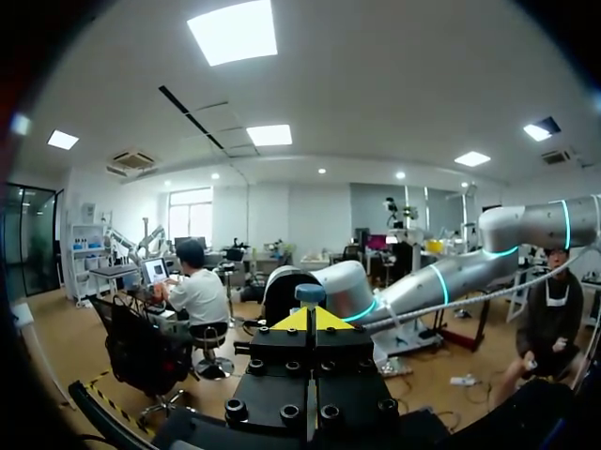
Input: camera to the point at (286, 172) distance pls
Round it.
Output: 4.1 m.
Input: Which is closer to where the photo was taken from, the point at (472, 181) or the point at (233, 367)?
Output: The point at (233, 367).
Input: What is the depth value of the point at (325, 214)? Round it.
Output: 5.0 m.
Input: Please report how much more distance separates the camera from the point at (253, 202) than from the point at (254, 275). Round it.
Output: 1.4 m.
Input: From the camera, how far is the point at (295, 63)? Round it.
Output: 1.2 m.
Input: Not the pixel distance, the real one: how far is the point at (472, 181) from the point at (295, 63)? Round it.
Output: 5.1 m.
